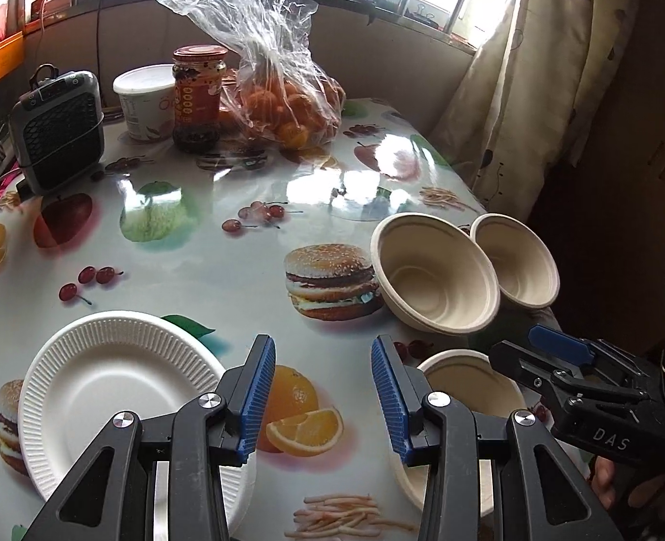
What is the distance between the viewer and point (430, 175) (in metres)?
0.426

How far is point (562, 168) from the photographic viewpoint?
0.714 metres

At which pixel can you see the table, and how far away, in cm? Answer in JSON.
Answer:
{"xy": [207, 243], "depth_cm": 25.8}

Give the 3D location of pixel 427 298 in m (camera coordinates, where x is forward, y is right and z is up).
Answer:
(0.282, 0.094, -0.027)

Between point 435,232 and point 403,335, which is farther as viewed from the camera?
point 435,232

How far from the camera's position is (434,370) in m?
0.198

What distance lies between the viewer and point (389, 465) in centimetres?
18.5

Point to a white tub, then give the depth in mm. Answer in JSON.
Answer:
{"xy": [144, 103], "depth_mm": 275}

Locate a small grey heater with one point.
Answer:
[59,132]

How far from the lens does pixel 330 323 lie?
0.802ft

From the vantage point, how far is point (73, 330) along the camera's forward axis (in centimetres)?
14.5

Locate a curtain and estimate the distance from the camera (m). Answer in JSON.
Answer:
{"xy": [507, 103], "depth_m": 0.431}

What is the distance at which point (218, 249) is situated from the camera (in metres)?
0.257

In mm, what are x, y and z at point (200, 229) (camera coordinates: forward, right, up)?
(265, -127, 40)

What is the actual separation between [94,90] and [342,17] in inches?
19.13

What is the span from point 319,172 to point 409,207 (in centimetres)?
12.5

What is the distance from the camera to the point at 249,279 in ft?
0.814

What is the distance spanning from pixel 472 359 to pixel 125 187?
387mm

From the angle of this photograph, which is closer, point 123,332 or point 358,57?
point 123,332

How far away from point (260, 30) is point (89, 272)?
0.370 m

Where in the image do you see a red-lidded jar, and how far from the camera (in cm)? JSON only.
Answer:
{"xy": [197, 93], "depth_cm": 27.1}

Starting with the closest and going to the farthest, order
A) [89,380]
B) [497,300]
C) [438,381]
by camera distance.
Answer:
[89,380]
[438,381]
[497,300]
